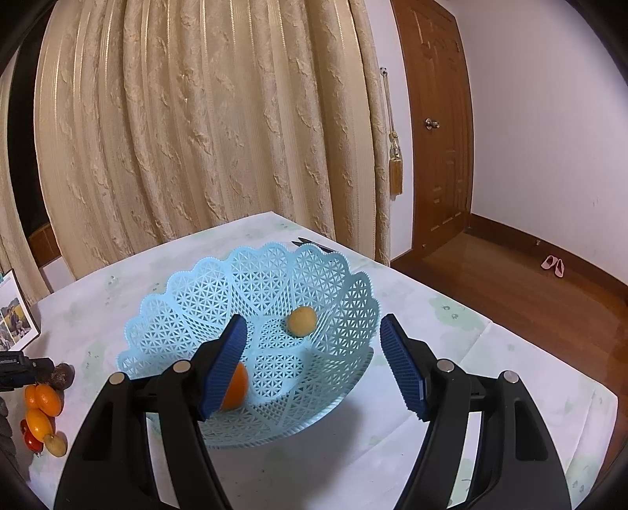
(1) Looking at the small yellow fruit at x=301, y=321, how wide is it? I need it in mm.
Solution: Approx. 30 millimetres.
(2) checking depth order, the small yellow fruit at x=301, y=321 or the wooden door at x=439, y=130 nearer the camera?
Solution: The small yellow fruit.
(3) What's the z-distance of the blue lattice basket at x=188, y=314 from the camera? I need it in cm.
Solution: Approx. 22.5 centimetres.
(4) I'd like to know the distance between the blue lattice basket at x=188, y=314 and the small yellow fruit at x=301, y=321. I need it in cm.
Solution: Approx. 12.1 centimetres.
